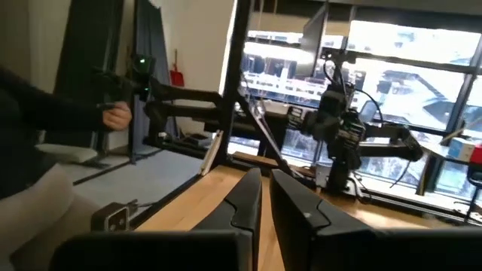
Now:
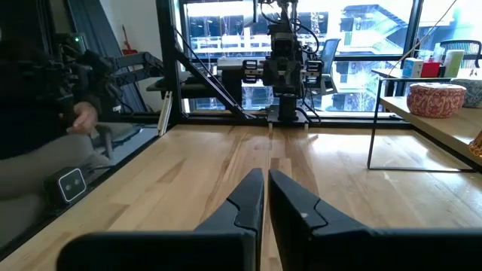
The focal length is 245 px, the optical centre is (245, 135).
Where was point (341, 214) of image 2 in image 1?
on the gripper
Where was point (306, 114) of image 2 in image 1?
[357, 187]
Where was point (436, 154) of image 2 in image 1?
out of view
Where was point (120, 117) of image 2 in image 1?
[162, 143]
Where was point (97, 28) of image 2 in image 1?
[153, 47]
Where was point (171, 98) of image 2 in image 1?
[221, 137]
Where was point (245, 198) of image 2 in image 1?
on the gripper
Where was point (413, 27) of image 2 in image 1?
[459, 105]
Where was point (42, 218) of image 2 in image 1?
hidden
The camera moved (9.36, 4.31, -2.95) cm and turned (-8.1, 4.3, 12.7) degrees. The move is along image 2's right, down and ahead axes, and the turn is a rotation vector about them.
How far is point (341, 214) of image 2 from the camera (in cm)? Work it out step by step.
Same point in image 1: it moves with the camera, so can't triangulate
Depth by eye ≈ 6.6 cm
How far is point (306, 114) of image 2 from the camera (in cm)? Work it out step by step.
Same point in image 1: (357, 187)
Lens distortion: small
Without the rotation = (357, 187) rotated by (8.1, -4.3, -12.7) degrees = (339, 128)
Disparity in x = 339 − 306 = 33 px
Pixels from centre = 339 − 245 = 94 px
Depth = (focal length × move right − pixels from centre × move ahead) ÷ disparity = (245 × 9.36 − 94 × (-2.95)) ÷ 33 = (2293.2 − (-277.3)) ÷ 33 = 2570.5 ÷ 33 = 77.9 cm
